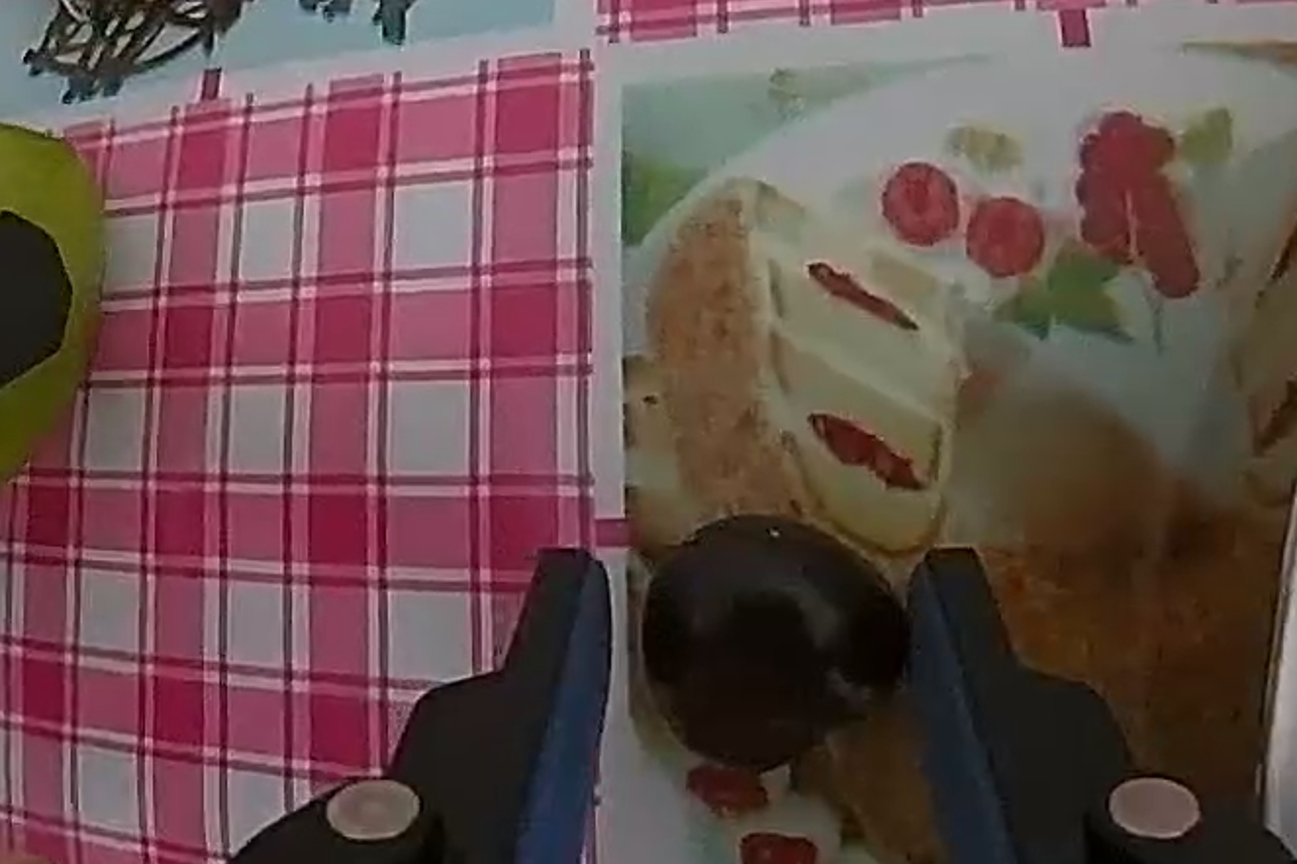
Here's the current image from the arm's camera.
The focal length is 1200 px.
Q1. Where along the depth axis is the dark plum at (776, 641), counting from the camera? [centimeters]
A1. 11.5

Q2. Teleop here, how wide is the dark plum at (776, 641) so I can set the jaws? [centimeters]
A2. 2.6

